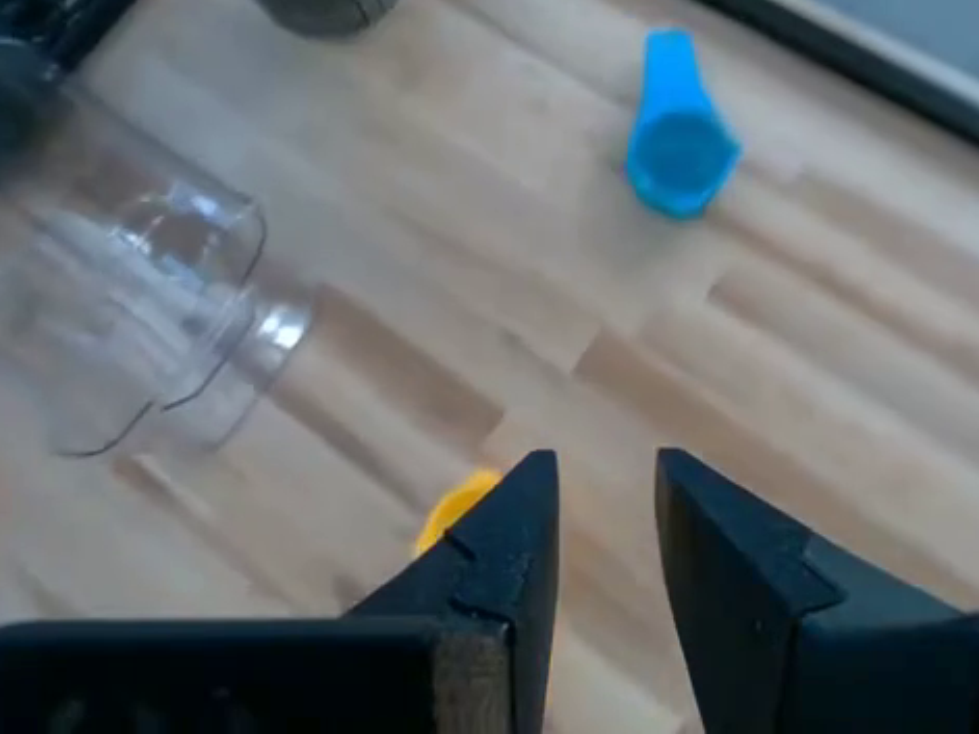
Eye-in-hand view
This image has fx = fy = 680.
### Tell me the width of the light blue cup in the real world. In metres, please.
0.057 meters

